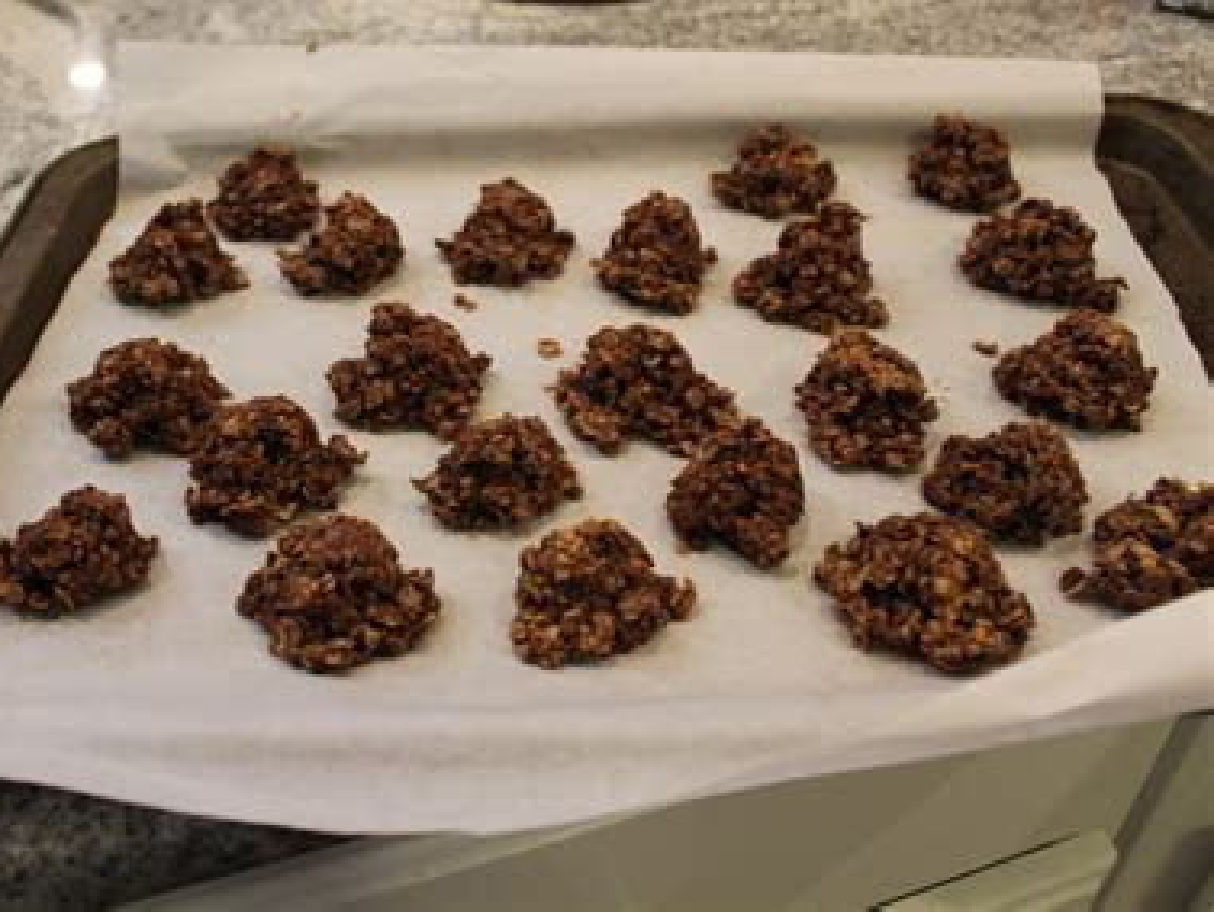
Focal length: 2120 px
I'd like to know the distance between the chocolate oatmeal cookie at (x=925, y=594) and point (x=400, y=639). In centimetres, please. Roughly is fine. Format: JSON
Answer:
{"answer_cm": 13}
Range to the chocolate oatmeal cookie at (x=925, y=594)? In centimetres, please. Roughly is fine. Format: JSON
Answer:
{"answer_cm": 53}
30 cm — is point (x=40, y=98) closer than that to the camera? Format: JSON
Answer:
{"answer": false}
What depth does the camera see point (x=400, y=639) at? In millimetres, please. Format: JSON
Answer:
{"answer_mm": 525}
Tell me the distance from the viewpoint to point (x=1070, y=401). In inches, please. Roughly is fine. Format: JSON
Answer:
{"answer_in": 23}
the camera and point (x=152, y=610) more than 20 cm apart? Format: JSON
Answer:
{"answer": true}
